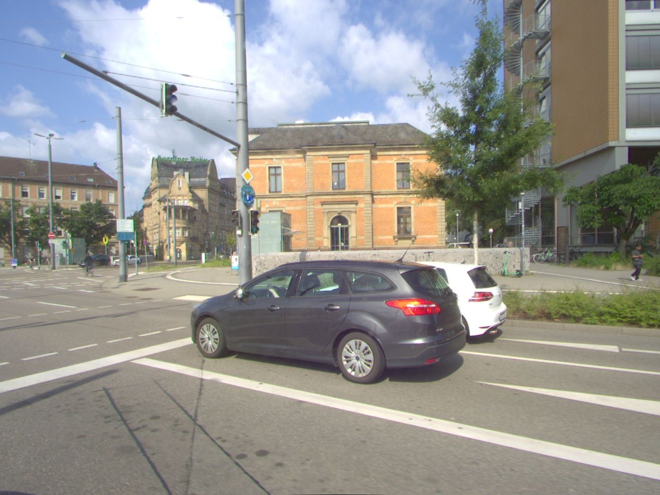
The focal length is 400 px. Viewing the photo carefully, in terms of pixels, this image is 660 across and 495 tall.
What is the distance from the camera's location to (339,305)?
513 centimetres

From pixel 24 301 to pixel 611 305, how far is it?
61.9ft

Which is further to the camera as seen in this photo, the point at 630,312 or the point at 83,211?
the point at 83,211

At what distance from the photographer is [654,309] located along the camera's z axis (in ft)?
25.6

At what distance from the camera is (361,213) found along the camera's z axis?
38170mm

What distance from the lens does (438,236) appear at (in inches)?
1512

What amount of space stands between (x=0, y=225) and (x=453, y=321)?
83547 millimetres

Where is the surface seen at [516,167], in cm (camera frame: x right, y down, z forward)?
(483, -198, 1042)

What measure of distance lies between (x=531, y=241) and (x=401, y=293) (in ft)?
113

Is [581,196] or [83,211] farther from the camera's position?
[83,211]

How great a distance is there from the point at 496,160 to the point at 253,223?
28.1 ft

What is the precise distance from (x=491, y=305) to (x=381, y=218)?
104 feet

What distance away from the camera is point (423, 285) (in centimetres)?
574

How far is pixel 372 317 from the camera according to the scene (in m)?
4.82

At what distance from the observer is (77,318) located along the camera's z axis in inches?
427

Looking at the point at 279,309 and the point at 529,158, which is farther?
the point at 529,158

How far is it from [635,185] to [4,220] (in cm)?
8354

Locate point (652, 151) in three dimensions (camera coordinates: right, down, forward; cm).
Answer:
(2135, -609, 2649)

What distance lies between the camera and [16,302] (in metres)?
15.0

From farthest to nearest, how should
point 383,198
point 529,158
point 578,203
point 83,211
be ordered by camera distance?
point 83,211
point 383,198
point 578,203
point 529,158

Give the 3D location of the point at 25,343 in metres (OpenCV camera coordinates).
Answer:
(-5.69, 1.72, 7.64)

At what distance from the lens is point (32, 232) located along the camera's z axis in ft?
243

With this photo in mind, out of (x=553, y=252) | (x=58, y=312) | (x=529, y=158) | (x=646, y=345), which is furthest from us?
(x=553, y=252)
